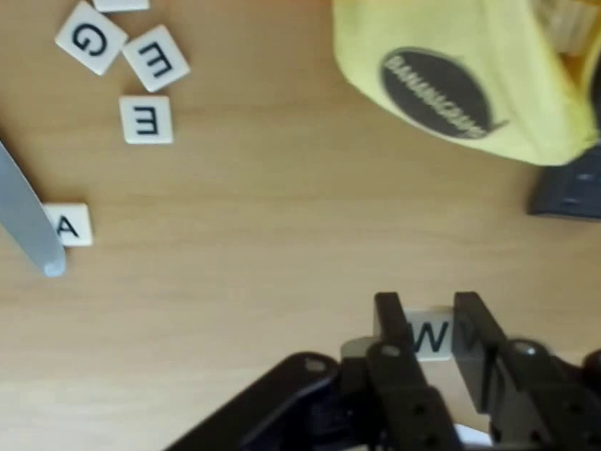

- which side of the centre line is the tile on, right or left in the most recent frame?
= left
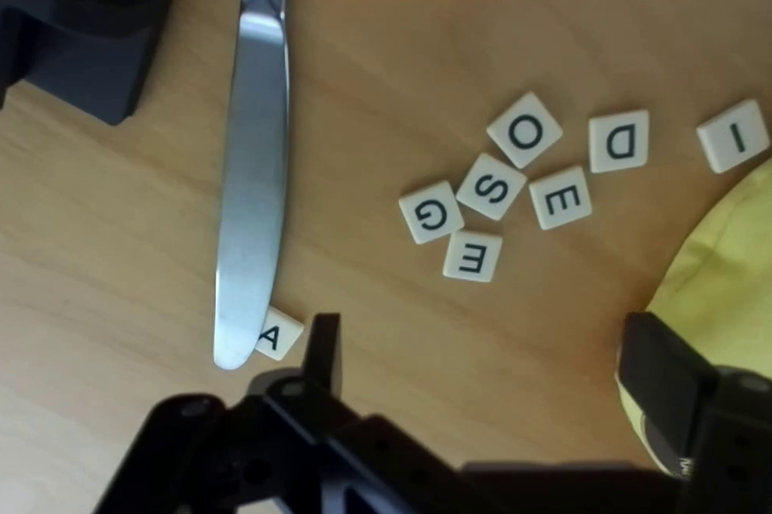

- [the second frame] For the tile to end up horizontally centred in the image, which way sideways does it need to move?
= left
